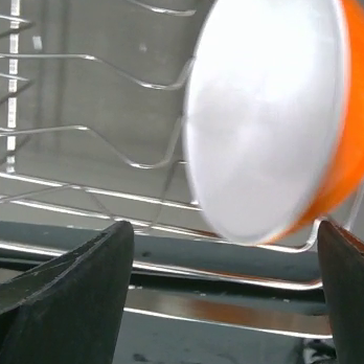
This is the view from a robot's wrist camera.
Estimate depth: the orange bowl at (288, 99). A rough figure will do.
15 cm
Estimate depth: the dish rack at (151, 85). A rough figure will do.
25 cm
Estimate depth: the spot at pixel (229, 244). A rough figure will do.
29 cm
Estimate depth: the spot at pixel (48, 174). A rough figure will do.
28 cm
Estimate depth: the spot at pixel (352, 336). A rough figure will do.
10 cm
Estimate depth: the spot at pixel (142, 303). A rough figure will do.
30 cm
